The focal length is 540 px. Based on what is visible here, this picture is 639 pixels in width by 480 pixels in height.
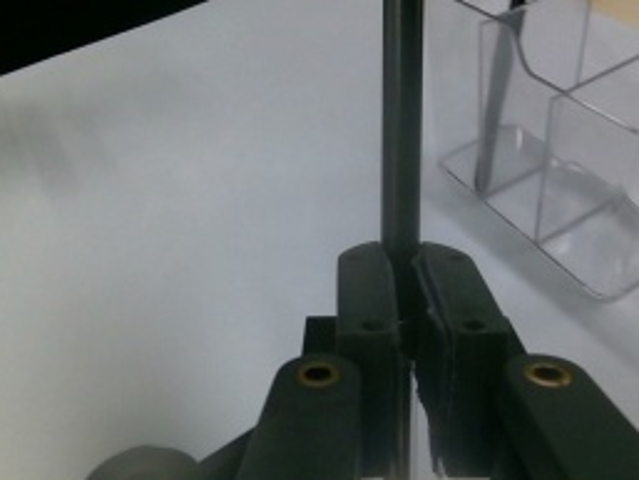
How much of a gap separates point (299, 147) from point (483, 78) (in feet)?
0.47

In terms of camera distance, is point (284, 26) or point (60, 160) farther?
point (284, 26)

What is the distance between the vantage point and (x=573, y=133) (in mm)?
190

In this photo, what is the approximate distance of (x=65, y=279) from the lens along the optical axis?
0.993 ft

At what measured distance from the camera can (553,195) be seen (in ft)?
0.71

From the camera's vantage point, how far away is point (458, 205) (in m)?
0.28

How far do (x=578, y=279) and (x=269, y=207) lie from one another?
16.6cm

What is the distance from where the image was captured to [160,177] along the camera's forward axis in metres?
0.35

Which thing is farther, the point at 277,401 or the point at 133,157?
the point at 133,157

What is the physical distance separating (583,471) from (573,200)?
0.580 ft

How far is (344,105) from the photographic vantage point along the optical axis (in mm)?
367

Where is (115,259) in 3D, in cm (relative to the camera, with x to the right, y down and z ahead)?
(-11.2, 1.1, 30.6)

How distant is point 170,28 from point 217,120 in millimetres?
191

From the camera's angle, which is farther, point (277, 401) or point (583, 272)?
point (583, 272)

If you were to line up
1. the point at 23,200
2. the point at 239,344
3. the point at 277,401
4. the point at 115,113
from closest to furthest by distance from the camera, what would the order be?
the point at 277,401, the point at 239,344, the point at 23,200, the point at 115,113

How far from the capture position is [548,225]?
0.23m

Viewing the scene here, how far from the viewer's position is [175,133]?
1.269 ft

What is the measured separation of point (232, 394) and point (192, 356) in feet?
0.10

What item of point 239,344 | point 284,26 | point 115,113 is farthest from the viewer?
point 284,26

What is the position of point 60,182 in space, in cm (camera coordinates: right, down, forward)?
(-17.2, -3.8, 37.2)

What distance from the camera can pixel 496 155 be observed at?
243mm

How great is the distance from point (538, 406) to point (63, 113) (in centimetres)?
46.0

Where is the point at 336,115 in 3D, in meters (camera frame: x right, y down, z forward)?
(0.012, -0.082, 0.361)
